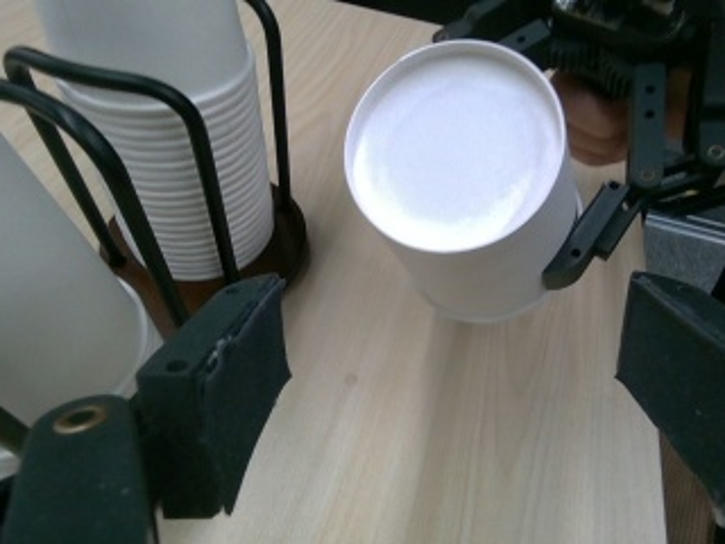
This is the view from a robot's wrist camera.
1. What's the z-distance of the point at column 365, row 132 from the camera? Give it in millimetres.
approx. 131 mm
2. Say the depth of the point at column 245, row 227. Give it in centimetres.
approx. 24.7 cm
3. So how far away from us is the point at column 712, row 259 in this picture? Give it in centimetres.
approx. 118.0 cm
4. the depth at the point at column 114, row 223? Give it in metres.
approx. 0.280 m
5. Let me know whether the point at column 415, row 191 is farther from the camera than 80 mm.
yes
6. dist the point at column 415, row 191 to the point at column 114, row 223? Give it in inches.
approx. 8.5 in
